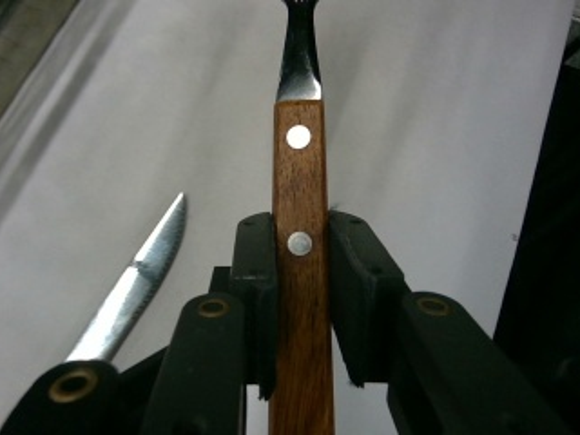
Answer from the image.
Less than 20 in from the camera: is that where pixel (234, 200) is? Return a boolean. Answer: true
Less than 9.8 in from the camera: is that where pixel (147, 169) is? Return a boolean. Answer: true
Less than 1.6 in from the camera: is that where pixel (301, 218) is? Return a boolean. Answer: false
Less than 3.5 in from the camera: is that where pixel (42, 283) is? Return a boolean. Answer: false
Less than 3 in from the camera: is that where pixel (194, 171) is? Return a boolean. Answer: false
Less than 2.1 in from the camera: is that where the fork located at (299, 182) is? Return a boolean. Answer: false
